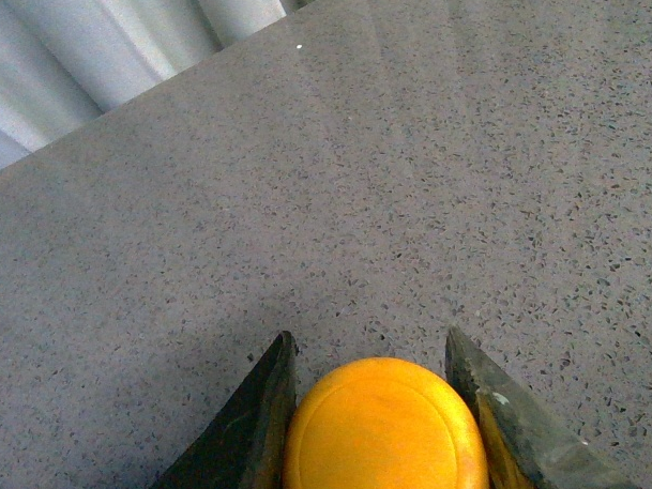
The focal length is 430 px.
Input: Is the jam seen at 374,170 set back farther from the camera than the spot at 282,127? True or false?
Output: not in this picture
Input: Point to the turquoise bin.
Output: no turquoise bin in this image
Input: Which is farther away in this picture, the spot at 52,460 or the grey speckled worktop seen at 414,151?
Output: grey speckled worktop seen at 414,151
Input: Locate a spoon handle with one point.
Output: can't see any spoon handle
